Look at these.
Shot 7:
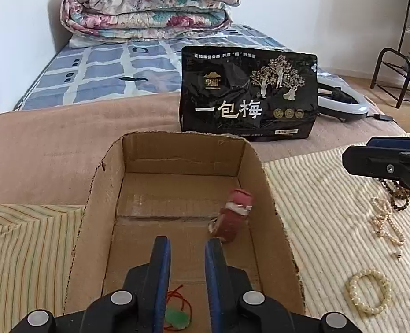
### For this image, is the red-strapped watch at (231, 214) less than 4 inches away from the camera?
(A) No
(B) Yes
(A)

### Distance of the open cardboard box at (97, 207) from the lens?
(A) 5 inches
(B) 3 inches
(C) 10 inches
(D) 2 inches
(C)

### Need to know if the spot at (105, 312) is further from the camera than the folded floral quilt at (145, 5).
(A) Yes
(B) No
(B)

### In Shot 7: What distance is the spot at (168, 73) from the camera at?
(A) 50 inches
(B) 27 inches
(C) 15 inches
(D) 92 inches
(B)

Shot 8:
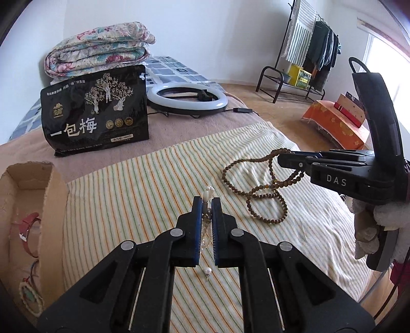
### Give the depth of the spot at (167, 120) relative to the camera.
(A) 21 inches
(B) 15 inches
(B)

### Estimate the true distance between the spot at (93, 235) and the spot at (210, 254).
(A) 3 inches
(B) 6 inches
(B)

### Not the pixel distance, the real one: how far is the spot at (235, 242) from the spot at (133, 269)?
2 inches

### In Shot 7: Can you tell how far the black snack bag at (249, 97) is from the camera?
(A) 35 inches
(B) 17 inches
(B)

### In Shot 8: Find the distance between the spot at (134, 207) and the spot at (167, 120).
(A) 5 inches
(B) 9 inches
(B)

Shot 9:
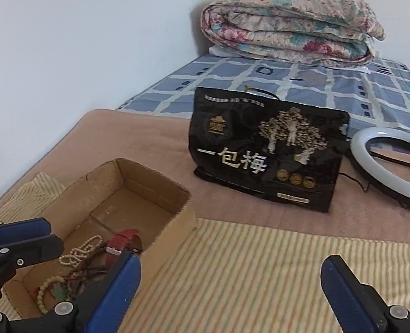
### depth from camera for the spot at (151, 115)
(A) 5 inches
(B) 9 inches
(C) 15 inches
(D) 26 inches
(D)

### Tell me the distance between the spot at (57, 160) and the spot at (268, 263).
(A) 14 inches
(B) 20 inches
(B)

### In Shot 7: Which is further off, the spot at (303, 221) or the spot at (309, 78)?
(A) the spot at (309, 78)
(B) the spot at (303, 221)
(A)

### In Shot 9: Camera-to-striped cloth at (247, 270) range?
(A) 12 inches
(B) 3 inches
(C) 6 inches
(A)

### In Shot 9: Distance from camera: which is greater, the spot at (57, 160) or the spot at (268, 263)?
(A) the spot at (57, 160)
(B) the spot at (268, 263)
(A)

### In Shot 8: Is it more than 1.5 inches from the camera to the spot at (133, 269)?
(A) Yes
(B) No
(A)

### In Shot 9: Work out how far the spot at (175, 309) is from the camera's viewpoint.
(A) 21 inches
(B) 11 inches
(B)

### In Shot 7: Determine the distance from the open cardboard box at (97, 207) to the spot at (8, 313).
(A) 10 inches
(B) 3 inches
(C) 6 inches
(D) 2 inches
(C)

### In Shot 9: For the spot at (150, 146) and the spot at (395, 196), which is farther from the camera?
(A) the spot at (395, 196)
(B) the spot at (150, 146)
(B)

